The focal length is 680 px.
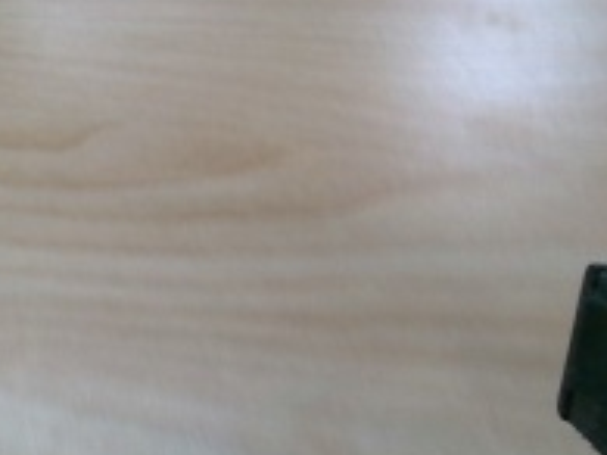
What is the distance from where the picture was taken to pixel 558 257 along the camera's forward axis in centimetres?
16.1

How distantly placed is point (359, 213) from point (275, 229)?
0.021 m

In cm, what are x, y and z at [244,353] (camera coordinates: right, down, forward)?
(-1.3, 2.7, 14.4)

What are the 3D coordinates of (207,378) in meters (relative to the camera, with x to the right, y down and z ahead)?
(-0.020, 0.032, 0.140)

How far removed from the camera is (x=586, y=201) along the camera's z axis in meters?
0.171

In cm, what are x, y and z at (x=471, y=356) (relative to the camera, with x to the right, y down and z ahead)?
(3.3, 2.6, 14.5)

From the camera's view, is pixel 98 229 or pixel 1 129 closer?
pixel 98 229

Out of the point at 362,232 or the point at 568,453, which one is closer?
the point at 568,453

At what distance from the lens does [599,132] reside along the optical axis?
186 mm

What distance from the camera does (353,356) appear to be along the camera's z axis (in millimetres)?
144

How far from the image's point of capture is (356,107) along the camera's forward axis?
0.637 ft

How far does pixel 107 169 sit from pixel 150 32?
0.064m

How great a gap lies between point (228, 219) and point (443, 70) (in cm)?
8.0

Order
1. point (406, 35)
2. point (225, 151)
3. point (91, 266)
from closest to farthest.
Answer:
point (91, 266), point (225, 151), point (406, 35)

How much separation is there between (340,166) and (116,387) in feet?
0.264

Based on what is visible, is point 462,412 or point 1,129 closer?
point 462,412

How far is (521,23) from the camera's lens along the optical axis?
21.7cm

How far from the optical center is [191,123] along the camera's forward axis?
192 millimetres

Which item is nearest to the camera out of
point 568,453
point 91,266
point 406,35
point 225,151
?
point 568,453

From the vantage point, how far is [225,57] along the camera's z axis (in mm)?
211

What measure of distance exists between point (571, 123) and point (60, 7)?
6.62 inches

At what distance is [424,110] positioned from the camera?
19.2 cm

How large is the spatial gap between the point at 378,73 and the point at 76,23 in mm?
105
